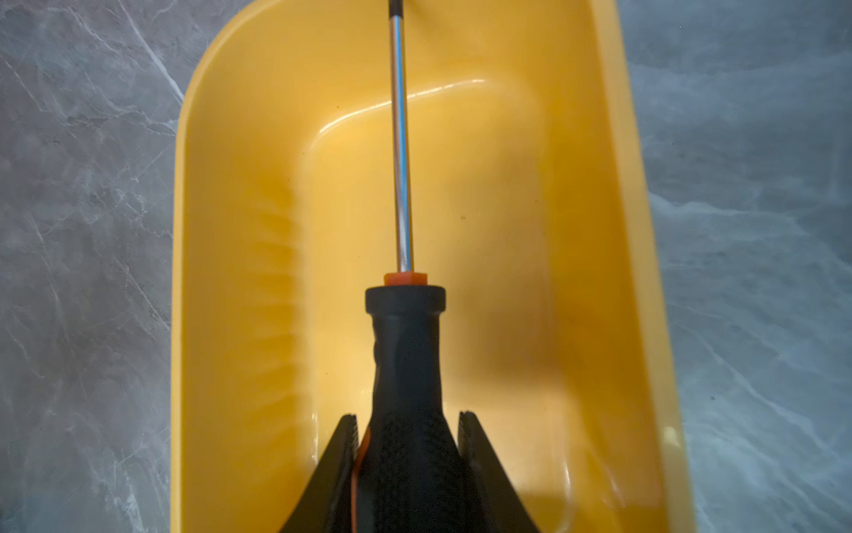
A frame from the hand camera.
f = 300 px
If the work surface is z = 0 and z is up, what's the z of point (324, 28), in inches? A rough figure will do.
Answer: 2 inches
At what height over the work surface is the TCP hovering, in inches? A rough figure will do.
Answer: 2 inches
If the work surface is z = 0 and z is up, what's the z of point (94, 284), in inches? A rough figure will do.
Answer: 0 inches
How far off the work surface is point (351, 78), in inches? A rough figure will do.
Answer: 1 inch
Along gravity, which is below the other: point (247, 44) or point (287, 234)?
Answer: Point (287, 234)
